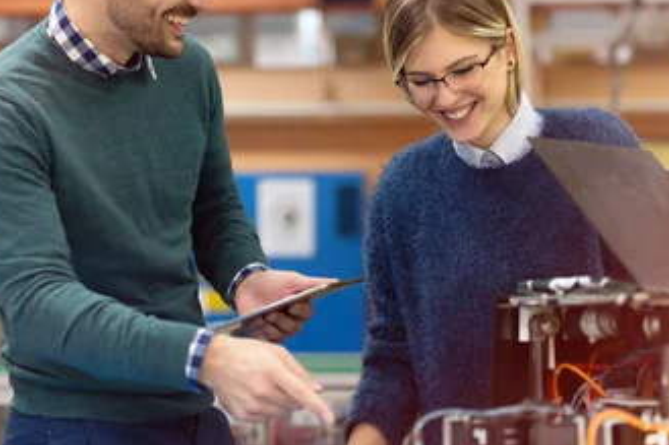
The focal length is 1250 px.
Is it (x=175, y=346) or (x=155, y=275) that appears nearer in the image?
(x=175, y=346)

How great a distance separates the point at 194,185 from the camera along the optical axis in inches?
70.1

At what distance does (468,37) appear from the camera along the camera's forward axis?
1557 mm

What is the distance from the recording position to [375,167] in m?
6.85

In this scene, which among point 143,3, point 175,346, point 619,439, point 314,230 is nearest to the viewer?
point 619,439

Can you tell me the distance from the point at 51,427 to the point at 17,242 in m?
0.29

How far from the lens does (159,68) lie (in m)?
1.79

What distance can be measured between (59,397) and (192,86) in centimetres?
48

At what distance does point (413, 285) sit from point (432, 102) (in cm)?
27

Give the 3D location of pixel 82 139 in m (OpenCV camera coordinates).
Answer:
(-0.33, -0.11, 1.65)

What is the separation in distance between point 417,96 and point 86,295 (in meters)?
0.50

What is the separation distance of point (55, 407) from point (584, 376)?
2.46ft

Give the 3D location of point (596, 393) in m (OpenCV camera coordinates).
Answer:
(0.26, 0.17, 1.22)

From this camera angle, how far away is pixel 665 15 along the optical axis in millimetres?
6034

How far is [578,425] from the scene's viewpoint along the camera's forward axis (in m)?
1.12

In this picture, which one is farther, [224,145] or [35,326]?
[224,145]

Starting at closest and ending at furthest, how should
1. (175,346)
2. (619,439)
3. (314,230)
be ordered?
(619,439), (175,346), (314,230)

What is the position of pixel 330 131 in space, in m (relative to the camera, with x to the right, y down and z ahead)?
(-0.02, -0.51, 6.93)

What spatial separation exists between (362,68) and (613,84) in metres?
1.37

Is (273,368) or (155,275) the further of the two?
(155,275)

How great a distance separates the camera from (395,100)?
6.58 metres

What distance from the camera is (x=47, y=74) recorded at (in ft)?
5.43

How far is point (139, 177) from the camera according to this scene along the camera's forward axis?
169 cm
